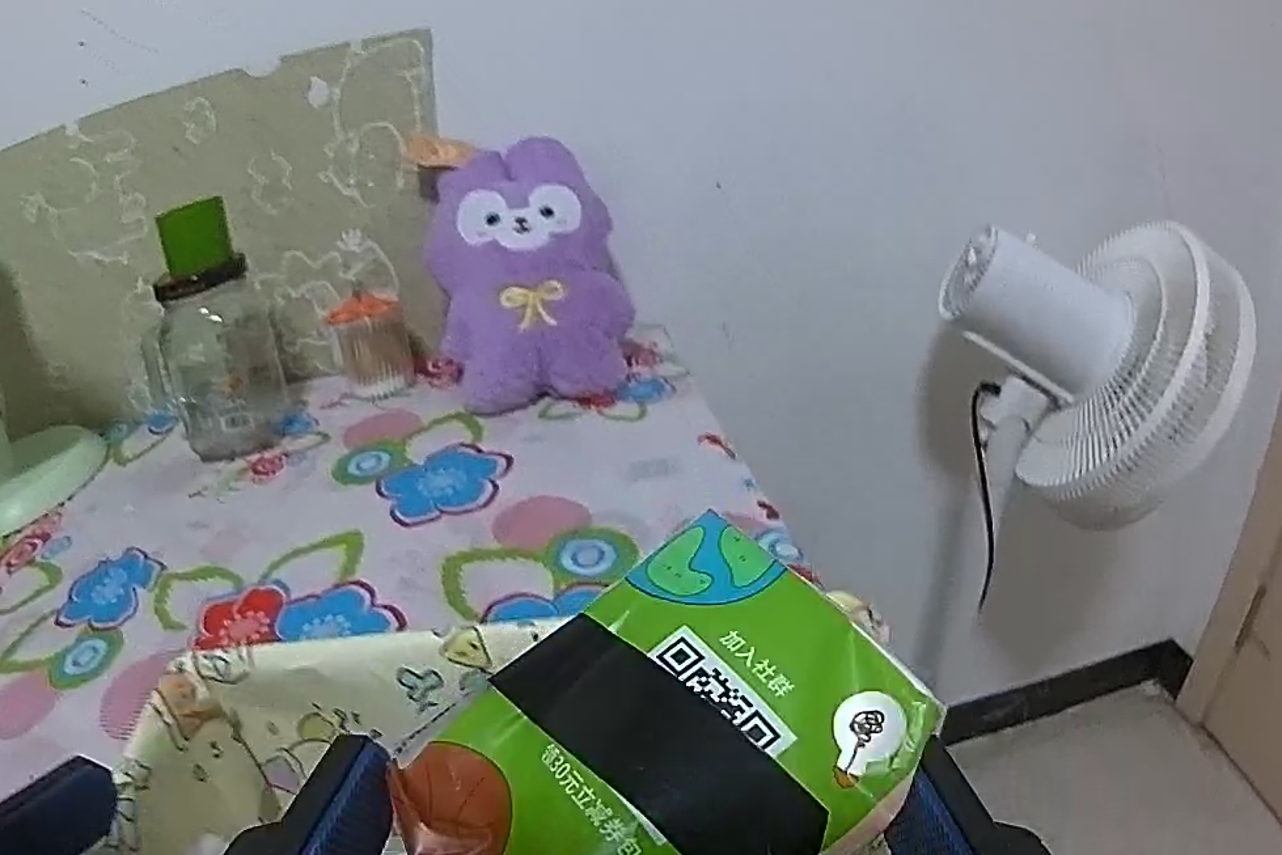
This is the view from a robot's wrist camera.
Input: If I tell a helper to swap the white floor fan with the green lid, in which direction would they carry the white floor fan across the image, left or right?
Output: Left
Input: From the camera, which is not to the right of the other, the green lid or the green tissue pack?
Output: The green lid
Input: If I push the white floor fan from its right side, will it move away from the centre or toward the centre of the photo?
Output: Toward the centre
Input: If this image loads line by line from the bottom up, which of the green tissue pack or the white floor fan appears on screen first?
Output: The green tissue pack
